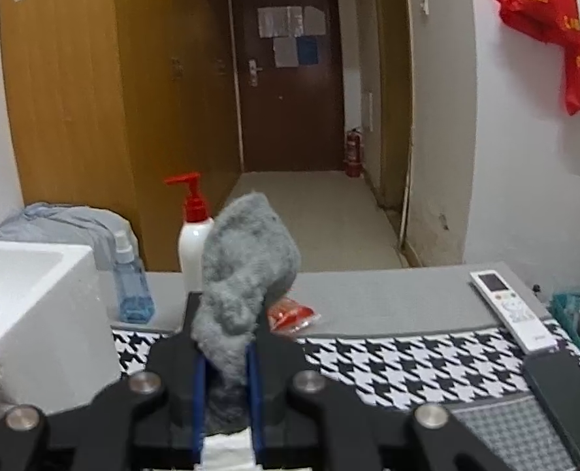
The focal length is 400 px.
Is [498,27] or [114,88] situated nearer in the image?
[498,27]

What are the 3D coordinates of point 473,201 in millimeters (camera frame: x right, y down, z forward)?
(668, -109, 1339)

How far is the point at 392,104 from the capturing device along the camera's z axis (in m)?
2.675

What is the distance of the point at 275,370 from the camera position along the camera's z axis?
3.39 inches

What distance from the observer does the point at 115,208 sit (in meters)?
1.521

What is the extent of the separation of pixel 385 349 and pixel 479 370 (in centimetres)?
11.7

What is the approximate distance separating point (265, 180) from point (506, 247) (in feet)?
8.689

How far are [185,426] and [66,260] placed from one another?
30.4cm

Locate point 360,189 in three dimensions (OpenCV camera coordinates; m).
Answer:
(0.619, -0.392, 3.425)

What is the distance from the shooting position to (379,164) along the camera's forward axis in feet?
9.840

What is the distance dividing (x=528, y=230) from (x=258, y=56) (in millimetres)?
3059

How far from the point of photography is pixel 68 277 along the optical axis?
0.301m

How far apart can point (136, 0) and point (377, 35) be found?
184.3 centimetres

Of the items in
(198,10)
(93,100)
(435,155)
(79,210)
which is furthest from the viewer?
(198,10)

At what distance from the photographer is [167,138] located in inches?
72.82

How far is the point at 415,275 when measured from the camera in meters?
0.602

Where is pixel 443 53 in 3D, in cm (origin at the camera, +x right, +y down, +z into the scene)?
(66.1, -72.4, 145.1)

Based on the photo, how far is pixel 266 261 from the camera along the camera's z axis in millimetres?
110

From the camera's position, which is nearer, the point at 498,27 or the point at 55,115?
the point at 498,27

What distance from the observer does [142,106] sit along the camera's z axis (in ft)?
4.998

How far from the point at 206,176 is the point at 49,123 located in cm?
133.2

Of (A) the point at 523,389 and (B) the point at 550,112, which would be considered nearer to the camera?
(A) the point at 523,389

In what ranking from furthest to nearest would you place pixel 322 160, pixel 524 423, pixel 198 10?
pixel 322 160 → pixel 198 10 → pixel 524 423
